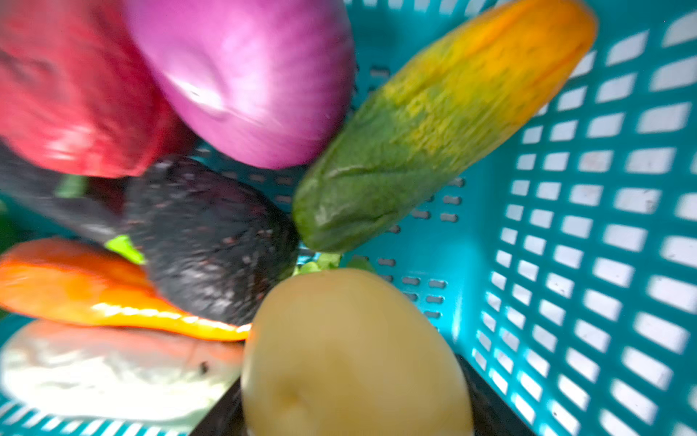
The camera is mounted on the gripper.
### If the two were slid sideways, each keeping its distance from the camera, until they overlapped in the picture, which of the yellow potato or the orange carrot would be on top?
Options: the yellow potato | the orange carrot
the yellow potato

### Does moving the red pepper near <88, 117> to the image centre require increasing its x-coordinate?
Options: yes | no
yes

### If the yellow potato stays put and the red pepper near <88, 117> is nudged sideways toward it, is the red pepper near <88, 117> nudged left or right?
Options: right | left
right

### Of the two sideways gaps around the orange carrot, is the gap to the left border the larger one?
Options: yes | no
no

### Is the orange carrot neither right of the centre nor in the exact middle of the photo?
Options: yes | no
yes

### With only the camera's flash lighting them and equally reflective surfaces, which should I tell someone will look dimmer, the orange carrot or the yellow potato?
Options: the orange carrot | the yellow potato
the orange carrot

